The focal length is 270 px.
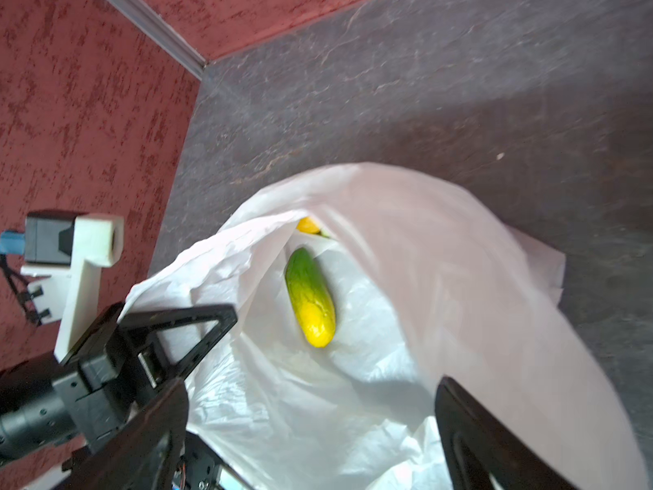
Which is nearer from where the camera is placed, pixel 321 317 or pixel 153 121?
pixel 321 317

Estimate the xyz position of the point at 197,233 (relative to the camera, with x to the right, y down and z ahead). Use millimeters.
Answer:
(-271, -23, 556)

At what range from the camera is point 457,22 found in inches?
14.91

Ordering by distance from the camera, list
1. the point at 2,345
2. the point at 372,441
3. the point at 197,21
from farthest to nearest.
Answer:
the point at 197,21
the point at 2,345
the point at 372,441

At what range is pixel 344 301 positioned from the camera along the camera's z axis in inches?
14.44

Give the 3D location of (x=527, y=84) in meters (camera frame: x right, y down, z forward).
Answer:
(0.225, -0.170, 0.323)

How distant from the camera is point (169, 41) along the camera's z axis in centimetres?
63.6

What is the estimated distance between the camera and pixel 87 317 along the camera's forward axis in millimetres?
186

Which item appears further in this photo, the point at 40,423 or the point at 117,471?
the point at 40,423

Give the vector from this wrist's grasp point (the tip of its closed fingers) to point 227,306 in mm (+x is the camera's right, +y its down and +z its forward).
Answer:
(-75, 0, 129)

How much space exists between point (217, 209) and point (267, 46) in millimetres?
346

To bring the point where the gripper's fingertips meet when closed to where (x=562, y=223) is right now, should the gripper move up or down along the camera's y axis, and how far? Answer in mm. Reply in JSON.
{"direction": "up", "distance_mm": 68}

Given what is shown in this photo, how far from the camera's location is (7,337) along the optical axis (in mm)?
469

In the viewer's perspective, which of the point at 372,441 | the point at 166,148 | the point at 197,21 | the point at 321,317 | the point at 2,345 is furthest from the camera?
the point at 166,148

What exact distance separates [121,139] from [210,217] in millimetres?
293

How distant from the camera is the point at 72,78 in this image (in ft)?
1.661

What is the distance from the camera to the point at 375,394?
11.95 inches

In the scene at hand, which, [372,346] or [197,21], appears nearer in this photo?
[372,346]

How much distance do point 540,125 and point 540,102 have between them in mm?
26

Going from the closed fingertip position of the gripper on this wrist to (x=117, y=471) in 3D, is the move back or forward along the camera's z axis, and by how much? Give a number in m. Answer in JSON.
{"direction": "back", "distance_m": 0.035}

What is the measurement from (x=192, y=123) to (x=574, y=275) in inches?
29.46

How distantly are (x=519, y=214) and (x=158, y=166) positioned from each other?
0.747 meters

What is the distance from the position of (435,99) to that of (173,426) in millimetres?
417

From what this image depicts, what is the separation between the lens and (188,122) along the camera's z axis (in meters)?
0.727

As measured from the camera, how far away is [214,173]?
0.570 metres

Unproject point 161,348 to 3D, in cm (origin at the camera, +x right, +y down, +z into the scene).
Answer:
(-13.0, 7.6, 20.7)

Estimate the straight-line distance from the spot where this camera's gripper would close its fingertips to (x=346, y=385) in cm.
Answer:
24.4
